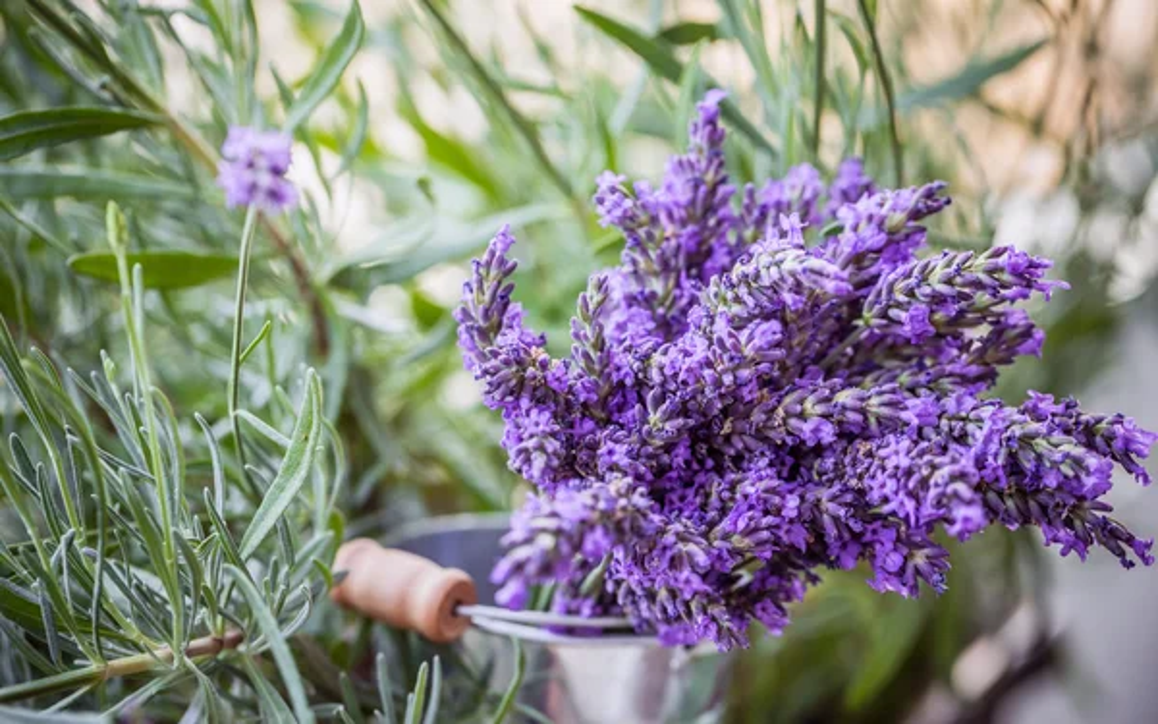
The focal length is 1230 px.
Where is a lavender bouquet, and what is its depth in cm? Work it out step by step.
Pixel: (780, 406)
Endpoints: (485, 400), (1151, 435)
Size in pixels = √((1151 − 485)² + (435 − 400)²) = 667 px
Actual size ≈ 15.2 cm
Distance = focal length × actual size ÷ size in pixels = 1230 × 15.2 ÷ 667 = 28.0 cm
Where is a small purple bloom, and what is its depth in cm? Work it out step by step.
Pixel: (257, 170)
Endpoints: (240, 126), (275, 213)
Size in pixels = √((275 − 240)² + (213 − 126)²) = 94 px
Actual size ≈ 2.1 cm
Distance = focal length × actual size ÷ size in pixels = 1230 × 2.1 ÷ 94 = 27.5 cm
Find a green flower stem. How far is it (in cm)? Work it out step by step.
Pixel: (147, 414)
Endpoints: (112, 205), (178, 645)
Size in pixels = √((178 − 112)² + (645 − 205)²) = 445 px
Actual size ≈ 10.1 cm
Distance = focal length × actual size ÷ size in pixels = 1230 × 10.1 ÷ 445 = 27.9 cm
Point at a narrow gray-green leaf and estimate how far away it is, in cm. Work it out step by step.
Pixel: (290, 468)
Endpoints: (246, 558), (321, 385)
Size in pixels = √((321 − 246)² + (558 − 385)²) = 189 px
Actual size ≈ 4.5 cm
Distance = focal length × actual size ÷ size in pixels = 1230 × 4.5 ÷ 189 = 29.3 cm
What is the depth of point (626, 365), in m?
0.29
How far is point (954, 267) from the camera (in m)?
0.27
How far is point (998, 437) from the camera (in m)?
0.26
